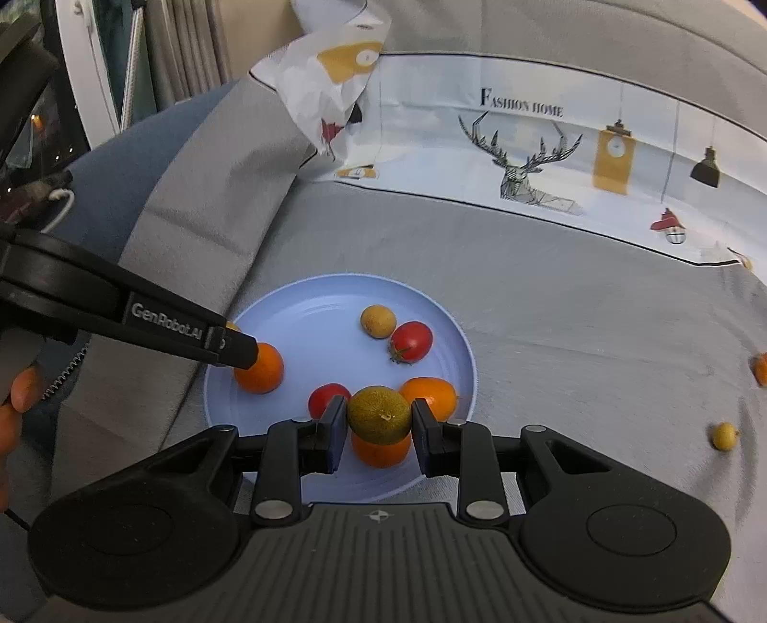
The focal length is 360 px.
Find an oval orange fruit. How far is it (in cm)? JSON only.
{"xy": [437, 392], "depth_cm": 22.2}
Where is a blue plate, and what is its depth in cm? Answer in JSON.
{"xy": [310, 318], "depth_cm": 29.5}
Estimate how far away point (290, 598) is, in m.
0.036
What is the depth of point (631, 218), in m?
0.399
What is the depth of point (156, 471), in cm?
6.5
